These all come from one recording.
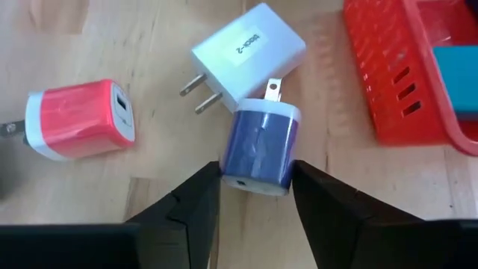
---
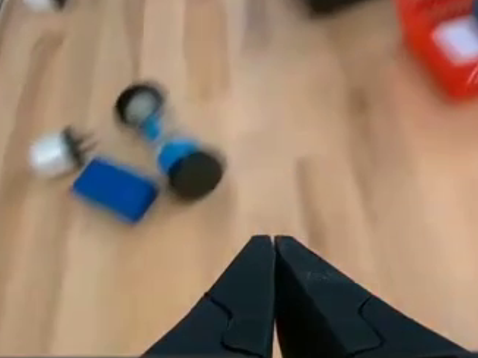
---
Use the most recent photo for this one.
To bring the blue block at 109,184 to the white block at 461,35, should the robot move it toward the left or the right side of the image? Right.
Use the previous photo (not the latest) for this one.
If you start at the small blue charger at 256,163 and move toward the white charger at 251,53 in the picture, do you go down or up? Up.
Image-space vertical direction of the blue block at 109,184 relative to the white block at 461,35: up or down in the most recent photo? Down.
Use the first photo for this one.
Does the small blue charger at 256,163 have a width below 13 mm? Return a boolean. False
